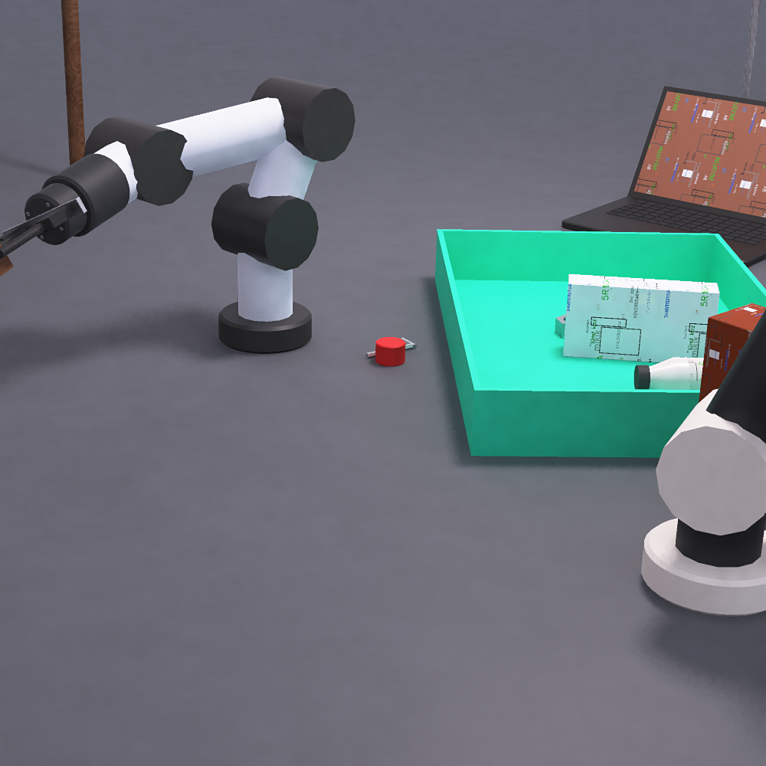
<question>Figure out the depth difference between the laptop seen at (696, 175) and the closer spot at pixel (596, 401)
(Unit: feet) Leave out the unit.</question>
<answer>3.1</answer>
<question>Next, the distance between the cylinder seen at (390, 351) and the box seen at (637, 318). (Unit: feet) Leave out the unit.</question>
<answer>1.0</answer>
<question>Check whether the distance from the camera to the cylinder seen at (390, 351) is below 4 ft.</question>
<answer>No.</answer>
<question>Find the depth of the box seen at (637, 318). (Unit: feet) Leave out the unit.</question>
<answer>6.0</answer>
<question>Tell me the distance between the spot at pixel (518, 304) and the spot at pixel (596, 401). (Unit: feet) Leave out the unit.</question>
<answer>1.6</answer>
